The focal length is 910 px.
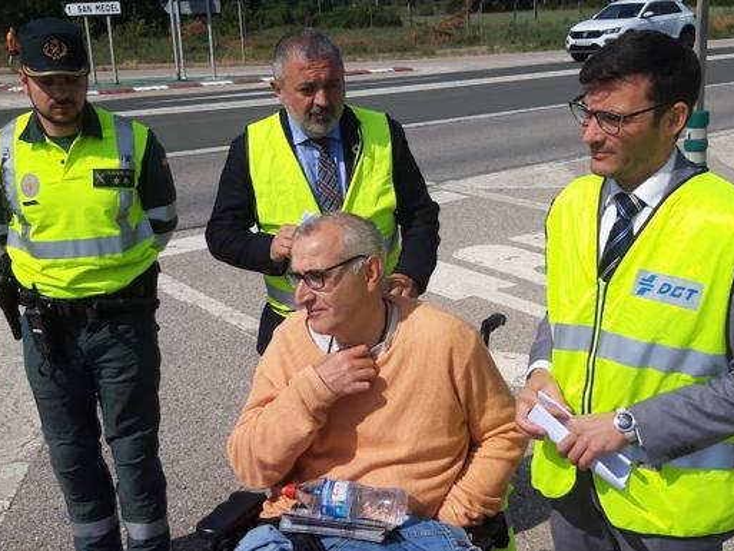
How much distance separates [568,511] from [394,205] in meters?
1.45

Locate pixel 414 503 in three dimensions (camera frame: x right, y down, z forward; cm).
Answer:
(14, 65, 262)

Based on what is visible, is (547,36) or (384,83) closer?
(384,83)

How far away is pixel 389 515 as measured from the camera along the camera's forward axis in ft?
8.33

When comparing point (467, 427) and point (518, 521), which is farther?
point (518, 521)

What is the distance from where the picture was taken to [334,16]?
57135 mm

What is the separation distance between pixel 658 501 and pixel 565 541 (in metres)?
0.38

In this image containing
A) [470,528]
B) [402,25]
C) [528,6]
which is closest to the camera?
[470,528]

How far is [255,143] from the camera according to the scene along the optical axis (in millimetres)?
3425

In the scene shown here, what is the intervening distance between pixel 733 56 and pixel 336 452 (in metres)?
29.8

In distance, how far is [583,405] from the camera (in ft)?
7.42

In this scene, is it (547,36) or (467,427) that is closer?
(467,427)

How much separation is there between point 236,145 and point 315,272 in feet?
3.69

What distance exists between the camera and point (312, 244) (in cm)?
256

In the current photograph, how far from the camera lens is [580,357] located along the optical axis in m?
2.26

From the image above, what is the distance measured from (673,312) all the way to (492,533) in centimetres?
98

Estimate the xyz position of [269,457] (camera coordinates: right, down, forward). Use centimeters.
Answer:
(-28, 52, 260)

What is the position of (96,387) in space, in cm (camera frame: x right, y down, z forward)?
(-100, 41, 341)

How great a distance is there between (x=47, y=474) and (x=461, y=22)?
45.0 m

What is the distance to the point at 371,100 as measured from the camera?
19.4m

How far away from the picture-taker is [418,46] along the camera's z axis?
41373mm

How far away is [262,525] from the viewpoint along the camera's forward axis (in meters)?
2.61

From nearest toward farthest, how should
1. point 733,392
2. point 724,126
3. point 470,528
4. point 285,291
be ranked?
point 733,392 < point 470,528 < point 285,291 < point 724,126
